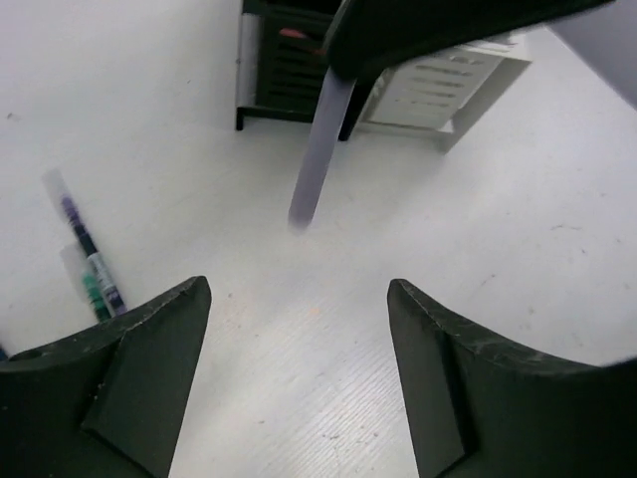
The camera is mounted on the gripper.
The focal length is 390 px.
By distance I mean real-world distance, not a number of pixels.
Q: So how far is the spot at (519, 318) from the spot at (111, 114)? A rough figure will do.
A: 417 millimetres
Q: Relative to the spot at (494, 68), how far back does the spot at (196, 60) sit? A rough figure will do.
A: 74 millimetres
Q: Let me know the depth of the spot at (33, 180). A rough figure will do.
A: 315 millimetres
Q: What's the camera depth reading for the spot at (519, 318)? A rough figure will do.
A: 361 millimetres
